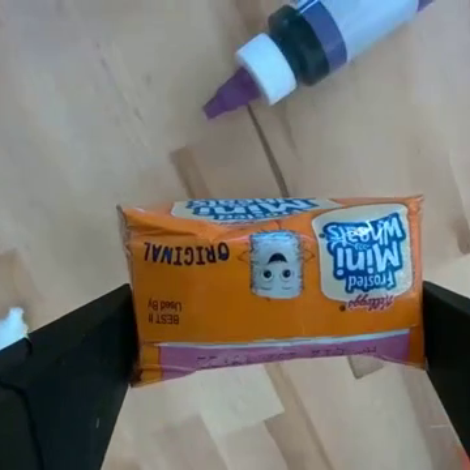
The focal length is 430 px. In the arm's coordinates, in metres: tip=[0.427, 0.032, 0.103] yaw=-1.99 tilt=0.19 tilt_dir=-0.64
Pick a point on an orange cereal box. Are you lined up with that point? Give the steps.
Orange cereal box: pixel (278, 280)
Where the gripper would land: (287, 306)
Offset right in the image ≈ -0.004 m
Offset up in the image ≈ 0.012 m
Image right, in the arm's axes = (cos(yaw), sin(yaw)) = (cos(-1.99), sin(-1.99)) = (-0.407, -0.913)
Image up, in the arm's axes = (-sin(yaw), cos(yaw)) = (0.913, -0.407)
Move = offset right × image right + offset up × image up = -0.004 × (-0.407, -0.913) + 0.012 × (0.913, -0.407) = (0.013, -0.001) m
Target = tip + move = (0.427, 0.032) + (0.013, -0.001) = (0.440, 0.031) m
Length of the move = √(0.013² + (-0.001)²) = 0.013 m
Lined up (within 0.02 m)? 0.013 < 0.02, so yes
